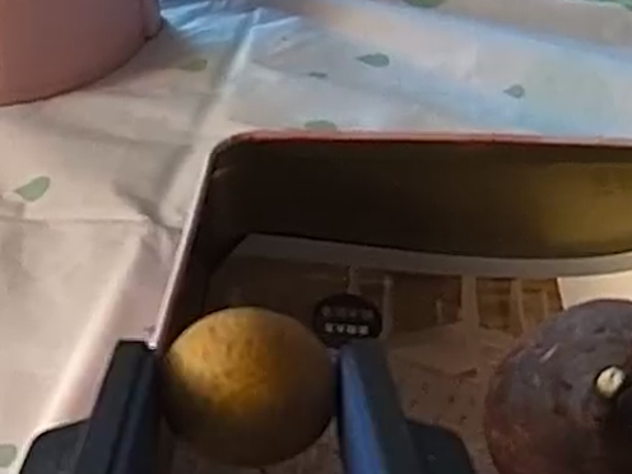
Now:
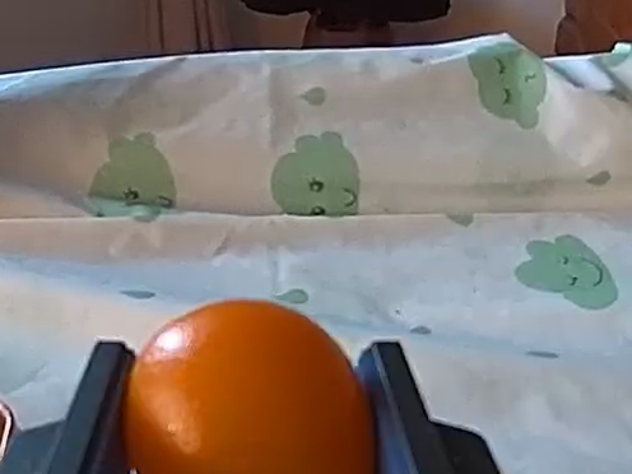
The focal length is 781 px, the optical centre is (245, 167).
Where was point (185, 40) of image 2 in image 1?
out of view
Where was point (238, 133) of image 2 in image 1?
out of view
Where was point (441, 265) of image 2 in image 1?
out of view
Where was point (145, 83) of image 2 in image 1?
out of view
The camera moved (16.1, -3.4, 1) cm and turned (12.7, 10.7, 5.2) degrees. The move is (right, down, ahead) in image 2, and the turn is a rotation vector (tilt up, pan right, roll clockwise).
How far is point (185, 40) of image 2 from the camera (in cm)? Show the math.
Match in image 1: out of view, so can't triangulate
Estimated depth ~ 237.6 cm
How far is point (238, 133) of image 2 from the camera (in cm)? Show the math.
Match in image 1: out of view, so can't triangulate
Estimated depth ~ 39.7 cm
